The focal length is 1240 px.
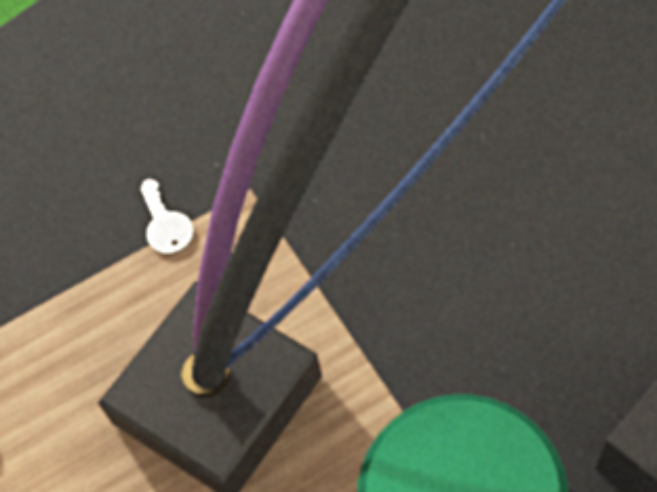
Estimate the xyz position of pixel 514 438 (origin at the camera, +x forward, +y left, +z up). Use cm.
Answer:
(49.8, -7.5, -7.8)

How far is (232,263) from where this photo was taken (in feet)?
1.439

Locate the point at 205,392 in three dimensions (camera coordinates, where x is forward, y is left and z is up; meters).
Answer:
(0.519, 0.051, -0.061)

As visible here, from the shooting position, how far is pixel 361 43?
395 mm

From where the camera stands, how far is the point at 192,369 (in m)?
0.508

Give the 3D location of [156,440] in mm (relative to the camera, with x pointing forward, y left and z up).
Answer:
(518, 70, -80)

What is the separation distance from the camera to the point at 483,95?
0.467 m

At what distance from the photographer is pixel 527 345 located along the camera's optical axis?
21.84 inches

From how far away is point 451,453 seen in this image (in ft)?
1.633

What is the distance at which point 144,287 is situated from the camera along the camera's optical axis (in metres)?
0.584

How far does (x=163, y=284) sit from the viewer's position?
58.4 cm

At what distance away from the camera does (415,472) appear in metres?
0.496
